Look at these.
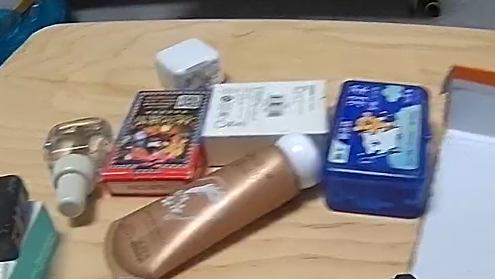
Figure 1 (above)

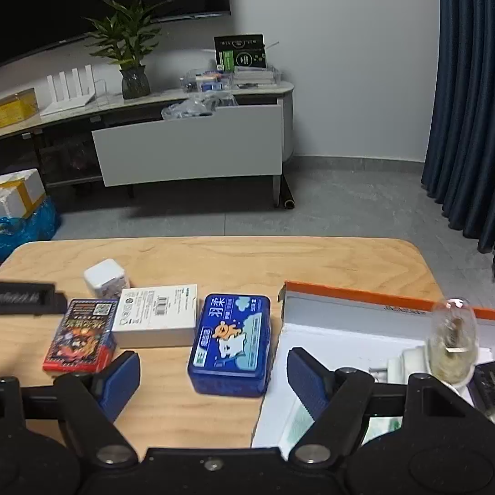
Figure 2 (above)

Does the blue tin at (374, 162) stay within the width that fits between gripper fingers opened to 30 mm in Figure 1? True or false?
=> False.
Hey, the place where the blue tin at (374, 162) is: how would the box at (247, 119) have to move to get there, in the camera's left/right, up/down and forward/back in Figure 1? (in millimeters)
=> 70 mm right, 26 mm down, 48 mm back.
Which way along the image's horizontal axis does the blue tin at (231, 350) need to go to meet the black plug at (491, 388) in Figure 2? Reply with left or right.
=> Right.
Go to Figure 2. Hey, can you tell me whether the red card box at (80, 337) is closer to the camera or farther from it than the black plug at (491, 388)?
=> Farther.
